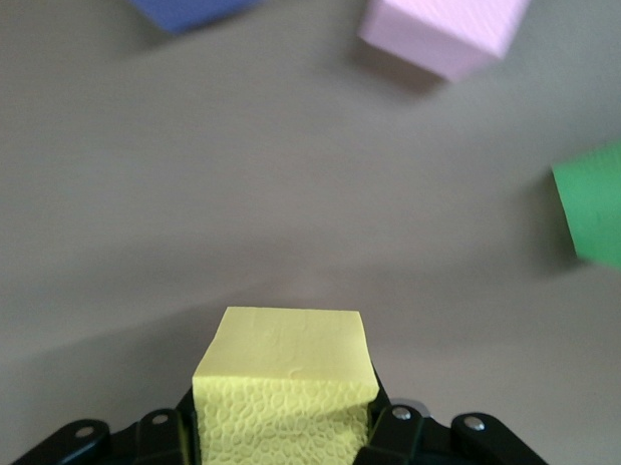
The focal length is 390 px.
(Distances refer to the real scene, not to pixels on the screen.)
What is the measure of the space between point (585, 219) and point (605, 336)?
9.4cm

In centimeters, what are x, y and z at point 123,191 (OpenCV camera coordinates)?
(-11.7, -2.6, 24.5)

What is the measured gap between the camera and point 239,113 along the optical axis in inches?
9.36

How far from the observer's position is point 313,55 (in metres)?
0.232

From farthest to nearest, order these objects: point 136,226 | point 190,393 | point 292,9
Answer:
point 136,226
point 292,9
point 190,393

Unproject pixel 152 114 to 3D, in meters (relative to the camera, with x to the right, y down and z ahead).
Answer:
(-0.096, -0.072, 0.237)

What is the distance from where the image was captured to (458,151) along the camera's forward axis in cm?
24.0

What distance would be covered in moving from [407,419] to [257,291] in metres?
0.161

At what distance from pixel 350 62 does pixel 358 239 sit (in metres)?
0.108

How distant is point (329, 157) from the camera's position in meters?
0.242

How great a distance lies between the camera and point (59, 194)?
24.6 cm

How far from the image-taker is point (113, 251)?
25.1 centimetres

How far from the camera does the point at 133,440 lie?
10.8cm

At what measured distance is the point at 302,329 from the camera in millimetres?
158

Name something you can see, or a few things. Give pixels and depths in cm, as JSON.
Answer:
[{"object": "small yellow foam cube", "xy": [283, 390], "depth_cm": 12.0}]

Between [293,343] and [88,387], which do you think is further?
[88,387]

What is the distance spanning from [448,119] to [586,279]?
14.0cm

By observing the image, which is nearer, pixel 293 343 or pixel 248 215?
pixel 293 343
